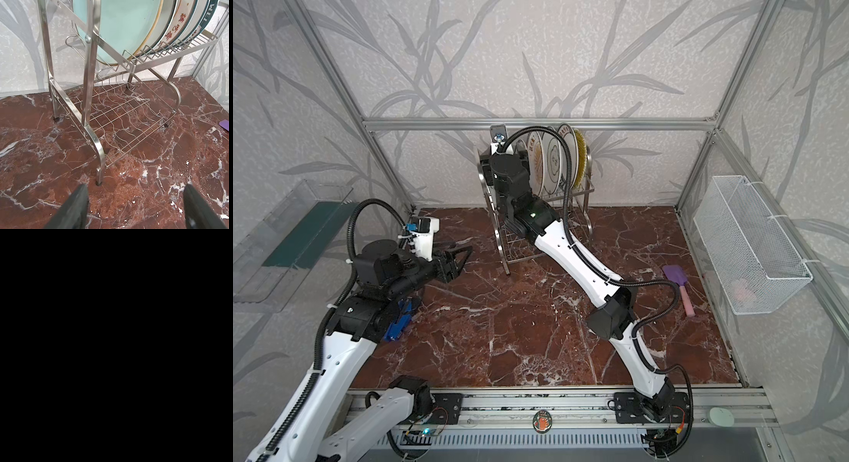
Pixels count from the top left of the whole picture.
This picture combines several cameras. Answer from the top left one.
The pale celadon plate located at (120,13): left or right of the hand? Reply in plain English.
Left, judging by the image.
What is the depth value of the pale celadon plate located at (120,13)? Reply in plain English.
Around 25.4cm.
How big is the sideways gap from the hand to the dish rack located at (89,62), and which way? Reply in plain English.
My estimate is 6.8cm left.
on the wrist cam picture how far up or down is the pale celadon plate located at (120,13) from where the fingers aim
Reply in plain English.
The pale celadon plate located at (120,13) is 9.7cm up.
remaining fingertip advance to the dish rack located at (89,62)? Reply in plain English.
About 16.7cm, forward only.
